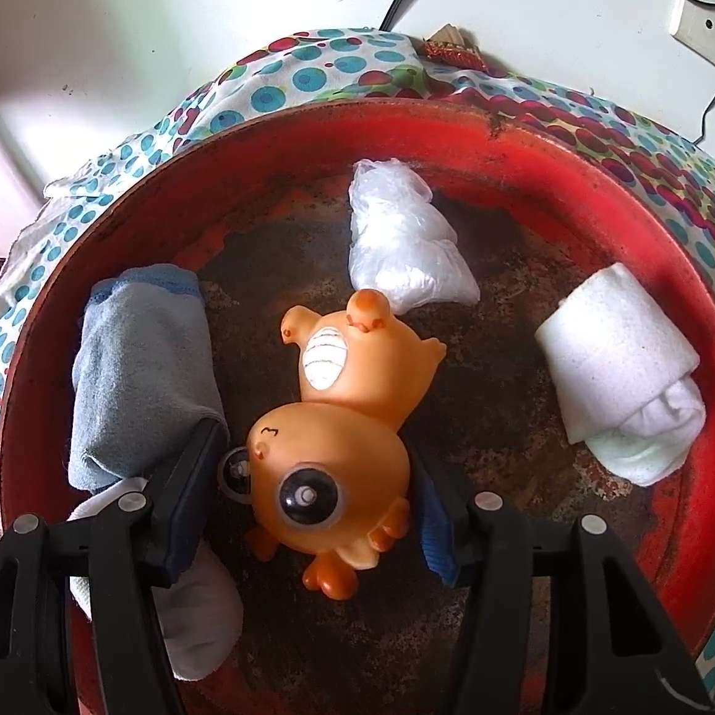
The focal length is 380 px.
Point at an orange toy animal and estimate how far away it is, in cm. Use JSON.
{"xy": [329, 467], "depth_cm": 8.5}
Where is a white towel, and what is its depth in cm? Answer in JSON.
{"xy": [621, 364], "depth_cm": 9.6}
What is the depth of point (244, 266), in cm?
17.7
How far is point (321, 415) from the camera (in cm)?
9.6
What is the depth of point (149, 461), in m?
0.105
